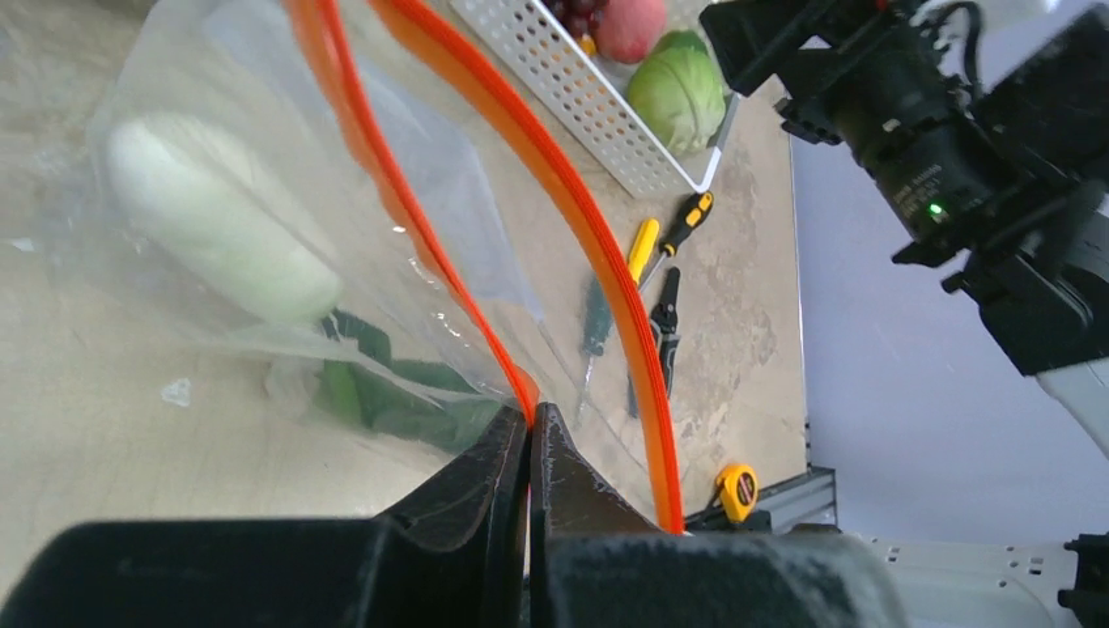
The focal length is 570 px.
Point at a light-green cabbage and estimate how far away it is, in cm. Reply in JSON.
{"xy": [675, 88], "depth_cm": 52.8}
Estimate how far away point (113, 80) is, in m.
0.325
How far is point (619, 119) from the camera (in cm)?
50.6
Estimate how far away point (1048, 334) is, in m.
0.290
